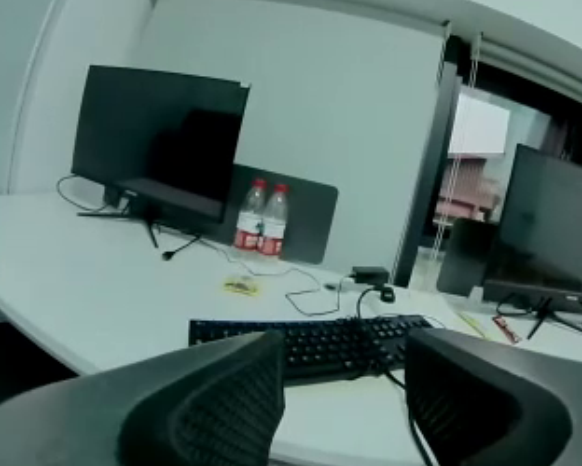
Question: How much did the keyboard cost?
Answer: The photo can't show what the keyboard cost, so I can't tell.

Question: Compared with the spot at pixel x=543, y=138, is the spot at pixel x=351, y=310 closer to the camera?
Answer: yes

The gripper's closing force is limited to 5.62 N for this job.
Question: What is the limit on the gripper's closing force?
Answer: The gripper's closing force is limited to 5.62 N.

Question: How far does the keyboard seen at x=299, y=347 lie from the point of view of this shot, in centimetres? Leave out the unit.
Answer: 39.3

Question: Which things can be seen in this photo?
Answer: Two monitors, a black keyboard, two bottles with red caps, some cables, a small yellow item and a window are in view, along with the dark gripper fingers.

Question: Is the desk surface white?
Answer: Yes, it is white.

